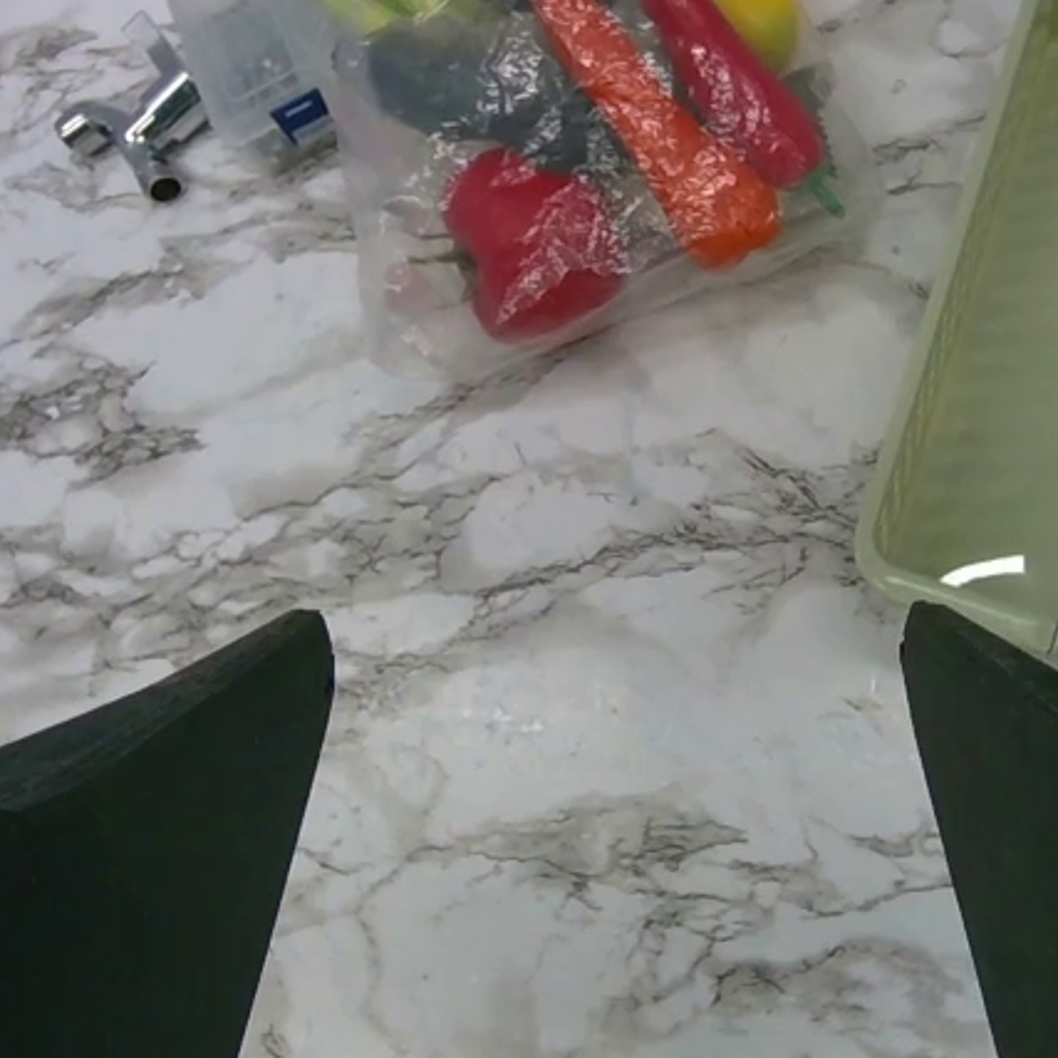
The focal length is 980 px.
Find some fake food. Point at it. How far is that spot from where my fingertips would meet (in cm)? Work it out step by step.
Where the fingertips would meet: pixel (613, 630), depth ≈ 14.9 cm
Fake food: pixel (647, 100), depth ≈ 36.1 cm
Ahead = object depth - fingertip depth = 36.1 - 14.9 = 21.2 cm
Right of the fingertips ≈ 0.4 cm
Down from the fingertips ≈ -16.9 cm
Straight-line distance = √(ahead² + right² + down²) = √(21.2² + 0.4² + (-16.9)²) = 27.1 cm
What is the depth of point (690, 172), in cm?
36.3
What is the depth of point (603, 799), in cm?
38.3
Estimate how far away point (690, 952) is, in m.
0.36
